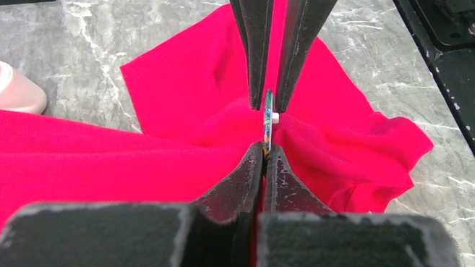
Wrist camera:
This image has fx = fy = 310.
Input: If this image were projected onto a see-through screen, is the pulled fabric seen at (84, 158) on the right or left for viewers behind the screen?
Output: right
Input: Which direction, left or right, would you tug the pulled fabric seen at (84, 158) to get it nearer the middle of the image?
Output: right
